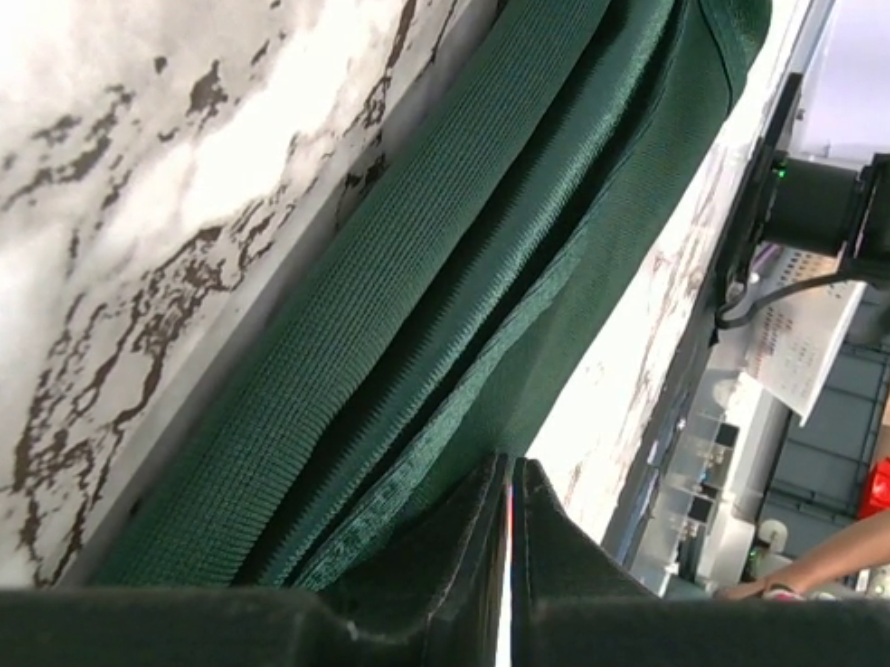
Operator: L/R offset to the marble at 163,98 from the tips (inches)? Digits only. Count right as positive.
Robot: -1.0
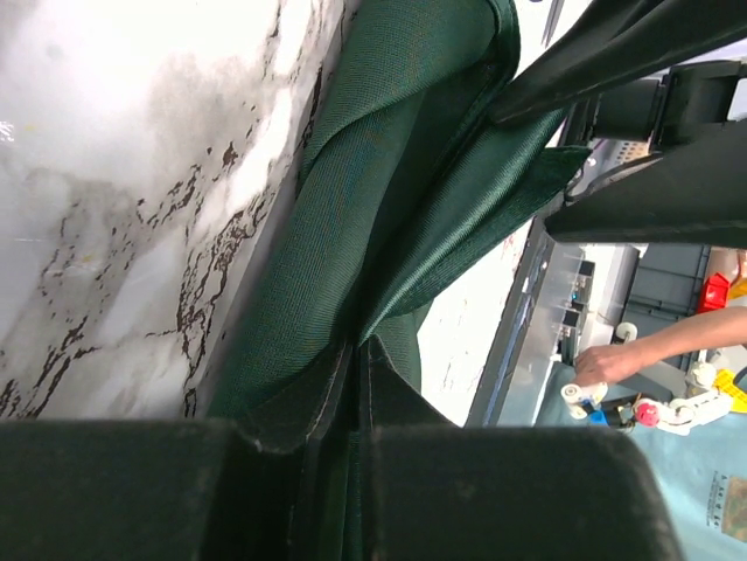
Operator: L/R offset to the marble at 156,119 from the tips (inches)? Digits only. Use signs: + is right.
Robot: -1.3
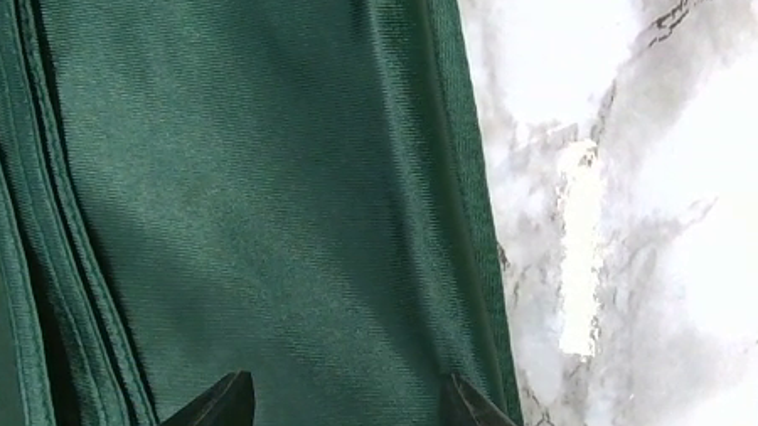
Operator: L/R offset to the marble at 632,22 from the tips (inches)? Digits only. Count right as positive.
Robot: 2.5
